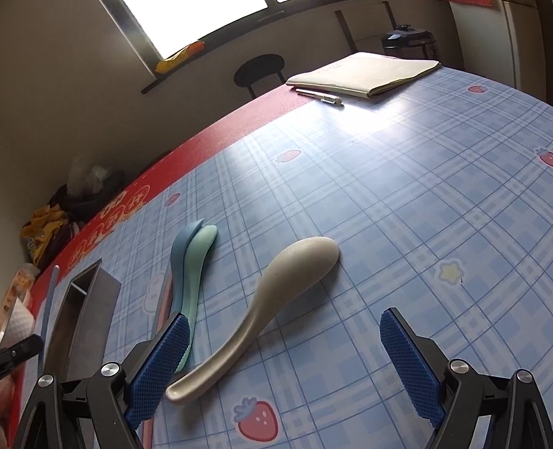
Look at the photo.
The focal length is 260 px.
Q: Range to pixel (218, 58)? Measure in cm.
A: 103.0
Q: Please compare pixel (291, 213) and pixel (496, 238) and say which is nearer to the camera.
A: pixel (496, 238)
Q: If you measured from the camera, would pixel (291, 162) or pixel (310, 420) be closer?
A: pixel (310, 420)
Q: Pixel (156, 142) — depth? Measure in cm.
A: 115.8
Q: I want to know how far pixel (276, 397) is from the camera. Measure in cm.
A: 11.7
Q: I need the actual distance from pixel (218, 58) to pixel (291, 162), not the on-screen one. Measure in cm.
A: 109.2
